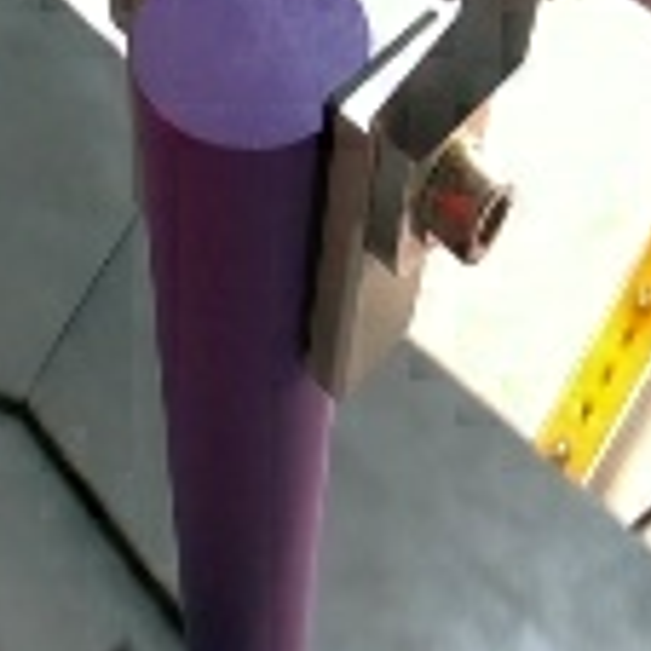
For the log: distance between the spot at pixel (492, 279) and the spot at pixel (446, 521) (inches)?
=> 7.6 in
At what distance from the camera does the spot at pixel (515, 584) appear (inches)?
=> 17.1 in
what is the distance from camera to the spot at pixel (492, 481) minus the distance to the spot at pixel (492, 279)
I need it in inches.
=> -5.5 in
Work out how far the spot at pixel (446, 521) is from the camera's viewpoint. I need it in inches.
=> 17.9 in
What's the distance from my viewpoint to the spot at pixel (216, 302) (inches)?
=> 5.0 in
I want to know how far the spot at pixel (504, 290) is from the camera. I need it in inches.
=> 24.1 in
